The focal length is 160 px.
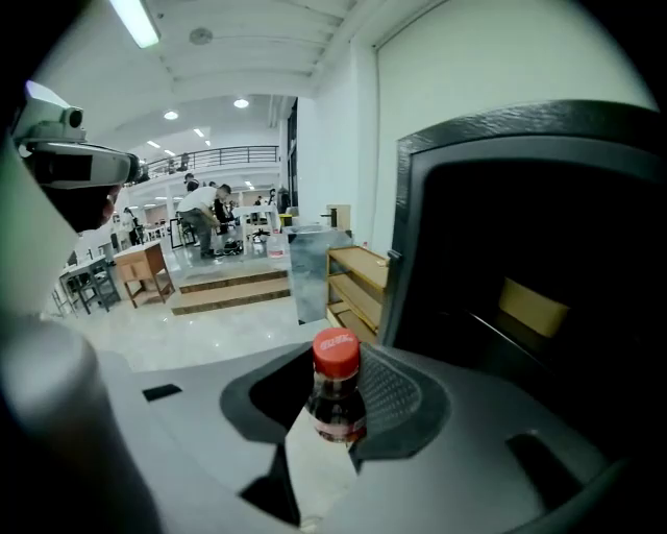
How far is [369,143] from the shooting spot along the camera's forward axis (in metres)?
1.073

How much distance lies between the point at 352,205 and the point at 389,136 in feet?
2.073

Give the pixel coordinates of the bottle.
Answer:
(337, 402)

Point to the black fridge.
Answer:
[521,208]

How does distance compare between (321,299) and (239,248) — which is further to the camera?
(239,248)

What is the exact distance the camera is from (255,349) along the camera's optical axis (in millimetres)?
1087

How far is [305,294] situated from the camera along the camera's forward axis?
1.314m

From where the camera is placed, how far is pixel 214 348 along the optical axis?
102.7 centimetres

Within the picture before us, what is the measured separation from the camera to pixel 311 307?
1.380 metres

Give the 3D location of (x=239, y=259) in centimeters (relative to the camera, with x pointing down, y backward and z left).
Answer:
(-12.7, -227.7, 155.6)

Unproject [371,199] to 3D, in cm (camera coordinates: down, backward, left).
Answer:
(-56.4, -124.7, -28.7)

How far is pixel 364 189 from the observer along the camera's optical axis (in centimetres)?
119.9

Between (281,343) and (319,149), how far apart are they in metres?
2.242

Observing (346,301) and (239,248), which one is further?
(239,248)

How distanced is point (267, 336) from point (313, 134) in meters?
2.637

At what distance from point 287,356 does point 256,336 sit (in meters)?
1.430

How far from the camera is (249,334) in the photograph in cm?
123.5

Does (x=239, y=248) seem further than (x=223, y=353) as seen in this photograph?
Yes

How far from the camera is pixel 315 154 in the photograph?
1.941 metres
